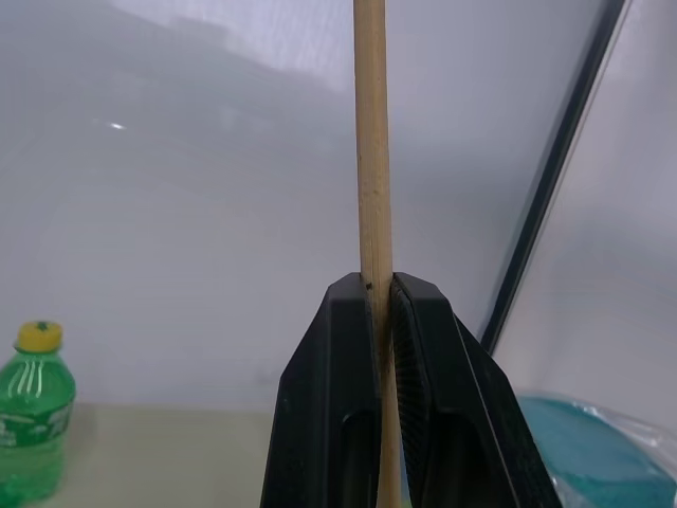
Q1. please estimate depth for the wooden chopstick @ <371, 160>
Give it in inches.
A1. 3.7

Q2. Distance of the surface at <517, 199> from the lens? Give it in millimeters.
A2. 808

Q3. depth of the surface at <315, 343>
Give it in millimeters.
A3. 71

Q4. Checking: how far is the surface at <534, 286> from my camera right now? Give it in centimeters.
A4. 82.0

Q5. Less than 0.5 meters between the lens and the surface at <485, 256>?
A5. Nope

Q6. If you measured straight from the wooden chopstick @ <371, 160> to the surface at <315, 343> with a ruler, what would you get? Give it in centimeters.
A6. 4.5

